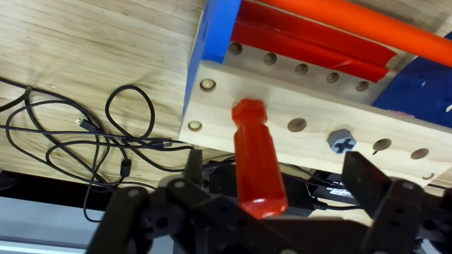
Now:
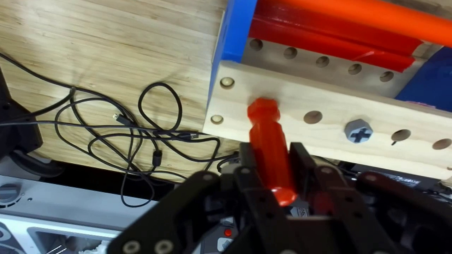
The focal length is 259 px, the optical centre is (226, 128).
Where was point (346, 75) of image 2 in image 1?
[324, 84]
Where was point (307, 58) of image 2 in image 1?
[286, 65]
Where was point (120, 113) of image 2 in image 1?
[84, 117]
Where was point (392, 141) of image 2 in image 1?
[374, 150]
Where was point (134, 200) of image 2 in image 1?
[98, 214]
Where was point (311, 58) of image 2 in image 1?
[290, 65]
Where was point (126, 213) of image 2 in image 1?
[90, 229]
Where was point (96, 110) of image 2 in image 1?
[57, 114]
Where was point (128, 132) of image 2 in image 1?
[93, 139]
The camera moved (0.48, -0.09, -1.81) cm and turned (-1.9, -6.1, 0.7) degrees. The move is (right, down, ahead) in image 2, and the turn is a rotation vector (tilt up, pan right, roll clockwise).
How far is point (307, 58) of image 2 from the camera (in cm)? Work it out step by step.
Match in image 1: (286, 65)
Lens distortion: small
With the camera's turn undone = (286, 65) rotated by (1.9, 6.1, -0.7) degrees = (316, 53)
Parallax in x = 316 - 307 = 9 px, too small to triangulate
Depth ~ 29.8 cm
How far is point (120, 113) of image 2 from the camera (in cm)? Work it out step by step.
Match in image 1: (84, 117)
Lens distortion: small
With the camera's turn undone = (84, 117) rotated by (1.9, 6.1, -0.7) degrees = (118, 111)
Parallax in x = 118 - 120 = -2 px, too small to triangulate
Depth ~ 37.2 cm
